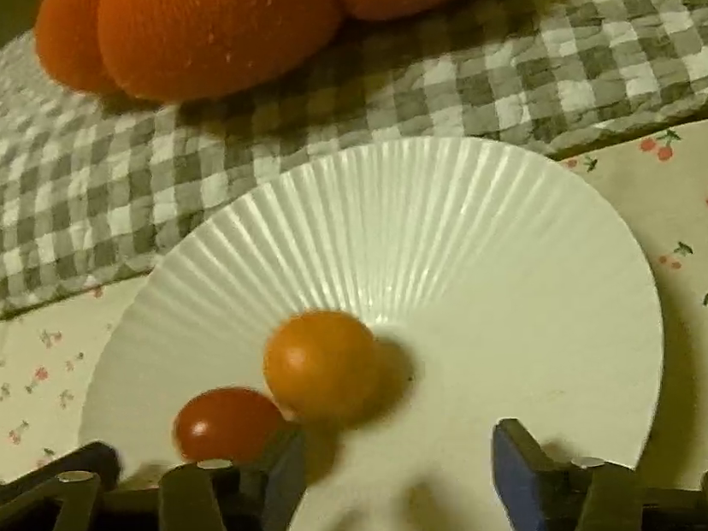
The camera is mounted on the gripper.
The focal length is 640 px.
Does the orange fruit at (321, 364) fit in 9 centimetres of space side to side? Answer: Yes.
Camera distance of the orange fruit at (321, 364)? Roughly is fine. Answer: It's roughly 21 centimetres from the lens.
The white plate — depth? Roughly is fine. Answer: I'd say 22 centimetres.
